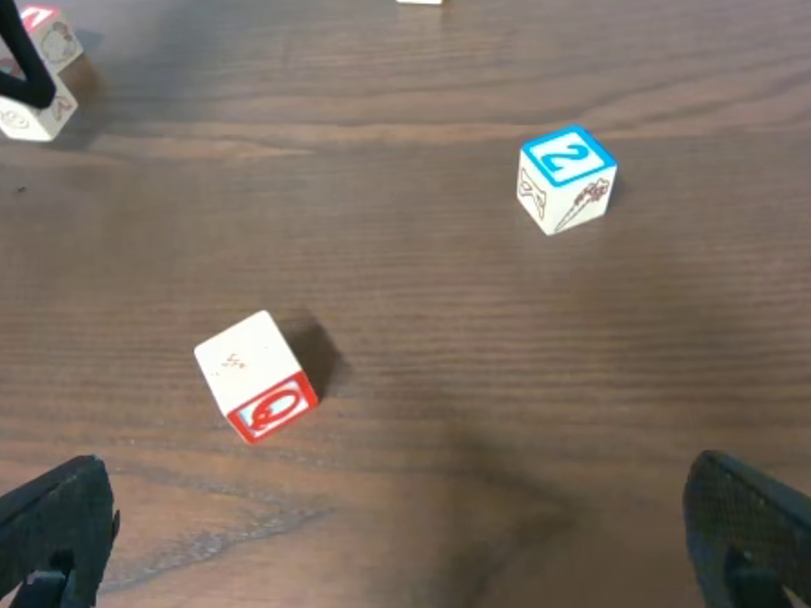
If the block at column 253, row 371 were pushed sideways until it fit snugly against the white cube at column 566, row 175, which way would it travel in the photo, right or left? Right
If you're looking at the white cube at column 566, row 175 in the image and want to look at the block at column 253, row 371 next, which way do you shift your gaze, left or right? Left
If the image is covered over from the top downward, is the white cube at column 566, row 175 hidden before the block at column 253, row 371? Yes
